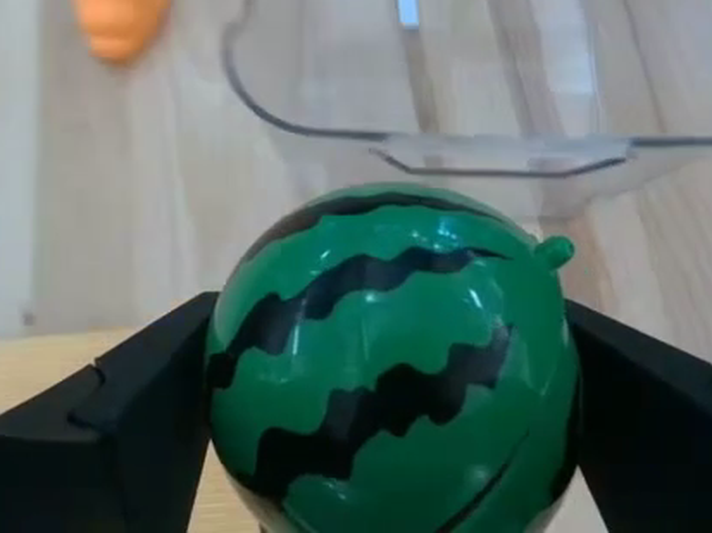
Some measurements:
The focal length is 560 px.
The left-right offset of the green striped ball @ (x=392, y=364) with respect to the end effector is 0.4 cm to the left.
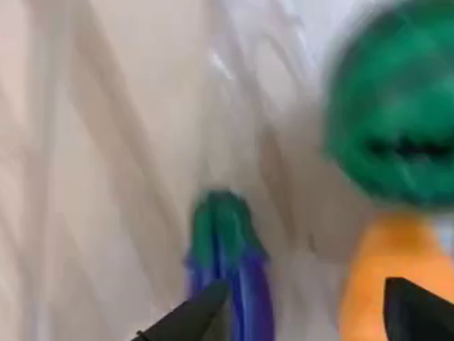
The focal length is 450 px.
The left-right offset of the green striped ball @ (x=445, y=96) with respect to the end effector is 3.0 cm to the right.
